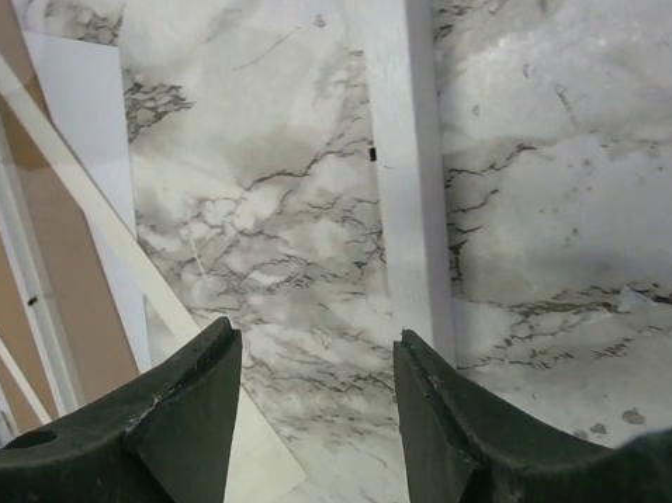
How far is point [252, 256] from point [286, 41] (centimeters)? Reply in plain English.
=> That's roughly 9.3 centimetres.
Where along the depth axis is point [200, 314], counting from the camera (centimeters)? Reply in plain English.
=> It's roughly 28.9 centimetres from the lens.
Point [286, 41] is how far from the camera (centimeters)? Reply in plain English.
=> Maybe 20.1 centimetres.
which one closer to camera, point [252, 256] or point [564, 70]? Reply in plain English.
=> Point [564, 70] is nearer.
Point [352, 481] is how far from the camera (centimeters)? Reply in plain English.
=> It's about 25.2 centimetres away.
